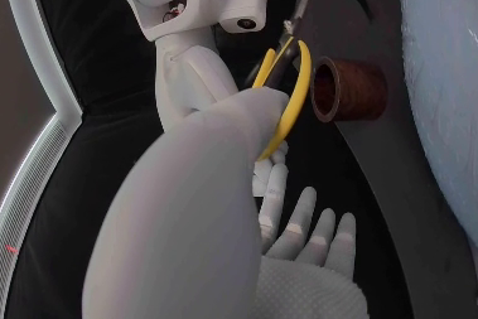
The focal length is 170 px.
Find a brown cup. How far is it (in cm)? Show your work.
Pixel: (339, 88)
Endpoints: (348, 61), (348, 120)
Size in pixels = 120 - 61 = 59 px
Actual size ≈ 7.1 cm
Distance = focal length × actual size / size in pixels = 170 × 7.1 / 59 = 20.5 cm
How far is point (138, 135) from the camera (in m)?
0.953
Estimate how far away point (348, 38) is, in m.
0.252
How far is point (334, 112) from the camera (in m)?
0.207
